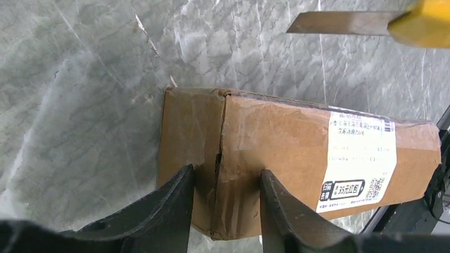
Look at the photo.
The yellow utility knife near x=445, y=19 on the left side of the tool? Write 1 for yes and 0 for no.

0

